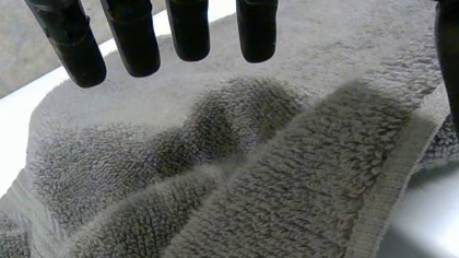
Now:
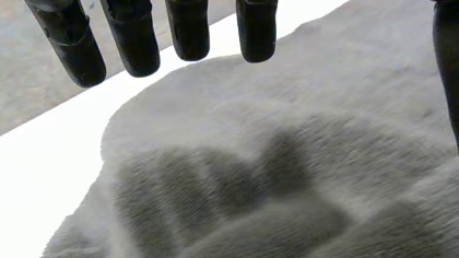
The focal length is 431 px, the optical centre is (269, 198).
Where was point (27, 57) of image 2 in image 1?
out of view
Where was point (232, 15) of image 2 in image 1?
hidden
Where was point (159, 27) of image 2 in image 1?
hidden
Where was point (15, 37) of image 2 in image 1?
out of view
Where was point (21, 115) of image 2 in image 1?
out of view
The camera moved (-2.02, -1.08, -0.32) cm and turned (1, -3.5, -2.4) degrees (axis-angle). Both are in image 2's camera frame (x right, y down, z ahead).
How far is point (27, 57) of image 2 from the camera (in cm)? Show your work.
Same point in image 1: out of view, so can't triangulate
Estimated depth ≈ 62.9 cm
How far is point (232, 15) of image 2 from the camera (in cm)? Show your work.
Same point in image 1: hidden, so can't triangulate
Estimated depth ≈ 70.6 cm
